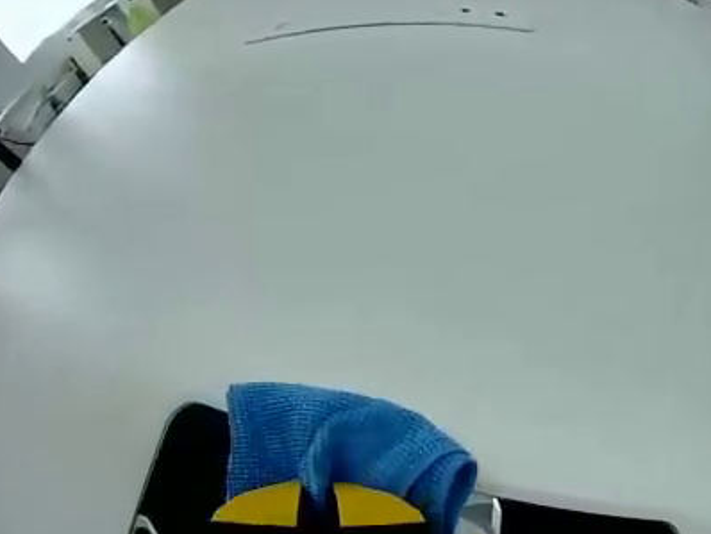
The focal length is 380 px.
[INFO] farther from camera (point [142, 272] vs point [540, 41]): point [540, 41]
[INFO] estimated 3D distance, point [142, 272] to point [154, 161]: 0.120 meters
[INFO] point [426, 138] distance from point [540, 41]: 0.180 meters
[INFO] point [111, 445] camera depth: 0.153 meters
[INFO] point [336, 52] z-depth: 0.295 meters
